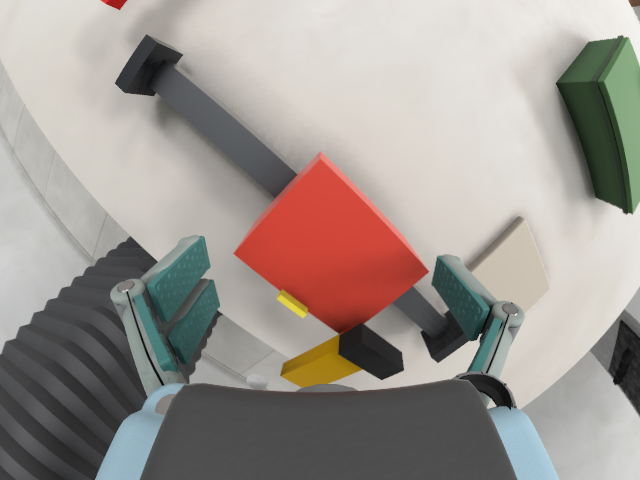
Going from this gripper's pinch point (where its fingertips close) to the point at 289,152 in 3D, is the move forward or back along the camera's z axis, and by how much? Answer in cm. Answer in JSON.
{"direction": "forward", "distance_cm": 7.5}

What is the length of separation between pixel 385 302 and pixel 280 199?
0.087 m

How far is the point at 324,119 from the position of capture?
0.196 metres

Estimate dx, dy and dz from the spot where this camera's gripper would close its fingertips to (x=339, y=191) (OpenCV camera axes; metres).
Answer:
(0.008, -0.041, -0.007)

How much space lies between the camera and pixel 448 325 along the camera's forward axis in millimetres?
235

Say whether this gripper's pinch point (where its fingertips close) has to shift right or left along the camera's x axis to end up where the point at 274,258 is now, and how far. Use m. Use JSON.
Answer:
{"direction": "left", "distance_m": 0.027}

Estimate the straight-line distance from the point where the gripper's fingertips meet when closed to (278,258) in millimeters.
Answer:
26

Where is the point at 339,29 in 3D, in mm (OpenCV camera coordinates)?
(16, -174, 163)

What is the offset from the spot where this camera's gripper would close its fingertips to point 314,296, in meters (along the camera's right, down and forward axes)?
(-0.005, 0.016, 0.018)

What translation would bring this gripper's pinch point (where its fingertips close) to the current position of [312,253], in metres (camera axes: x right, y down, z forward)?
(-0.006, -0.010, 0.006)

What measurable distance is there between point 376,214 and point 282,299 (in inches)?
2.76

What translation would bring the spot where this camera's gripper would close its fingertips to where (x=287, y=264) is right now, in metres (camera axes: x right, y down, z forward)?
(-0.020, -0.004, 0.009)

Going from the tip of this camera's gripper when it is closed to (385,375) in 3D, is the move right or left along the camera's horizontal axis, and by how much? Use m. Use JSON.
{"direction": "right", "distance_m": 0.038}

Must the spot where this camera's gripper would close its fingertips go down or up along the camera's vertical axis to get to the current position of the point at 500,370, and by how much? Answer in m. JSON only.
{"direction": "down", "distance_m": 0.025}

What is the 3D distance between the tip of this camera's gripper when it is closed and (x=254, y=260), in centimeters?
3.9

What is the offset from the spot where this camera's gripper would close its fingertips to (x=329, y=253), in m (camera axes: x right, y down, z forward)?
(0.003, -0.010, 0.006)

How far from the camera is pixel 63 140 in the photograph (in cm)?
18.6

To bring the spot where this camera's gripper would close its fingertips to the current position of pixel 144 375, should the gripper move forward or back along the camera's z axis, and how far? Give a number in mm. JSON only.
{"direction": "back", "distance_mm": 83}

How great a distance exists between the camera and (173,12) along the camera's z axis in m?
0.146

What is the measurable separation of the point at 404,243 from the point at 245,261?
0.294ft
